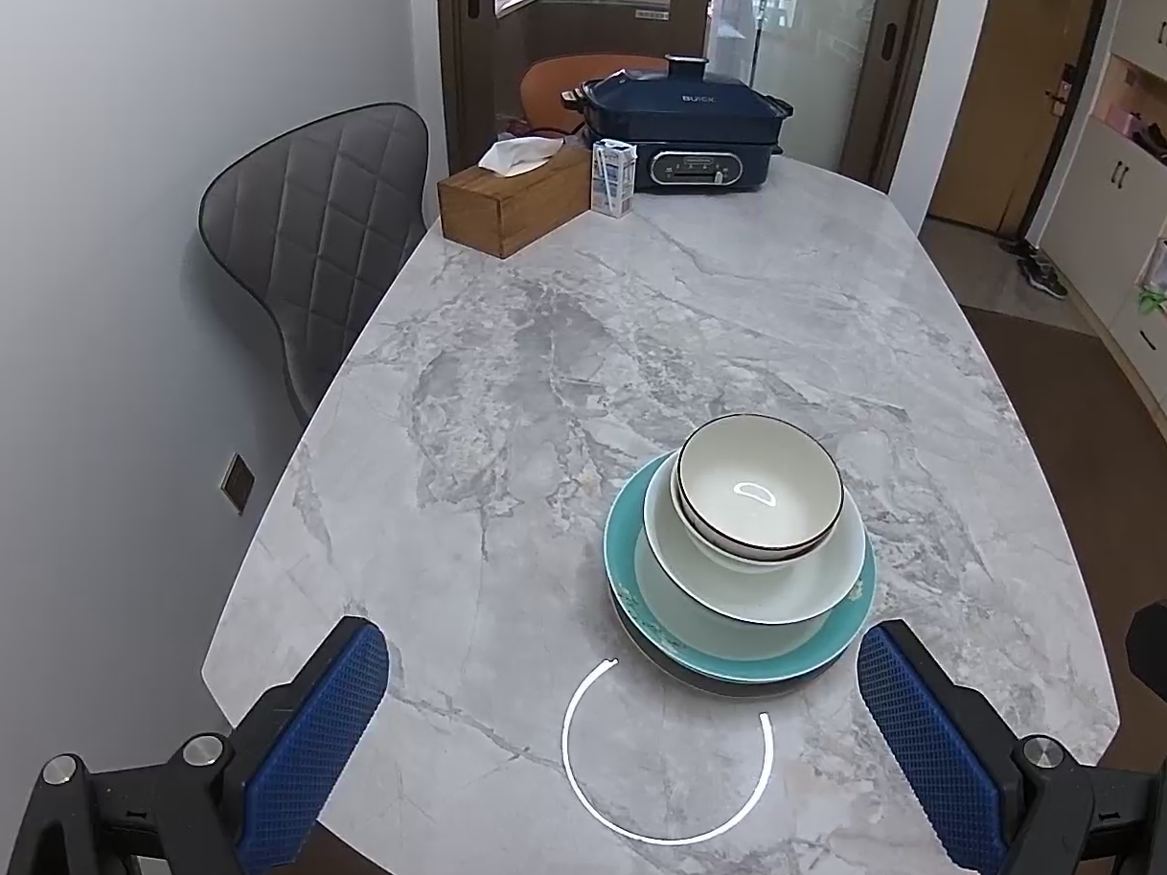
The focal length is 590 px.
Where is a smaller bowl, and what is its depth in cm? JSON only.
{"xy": [759, 487], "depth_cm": 40.9}
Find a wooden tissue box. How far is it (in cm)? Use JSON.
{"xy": [492, 214], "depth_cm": 72.6}
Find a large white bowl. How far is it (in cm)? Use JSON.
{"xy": [801, 590], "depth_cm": 38.7}
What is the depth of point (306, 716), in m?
0.082
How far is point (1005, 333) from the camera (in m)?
2.138
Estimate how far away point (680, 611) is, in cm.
39.5
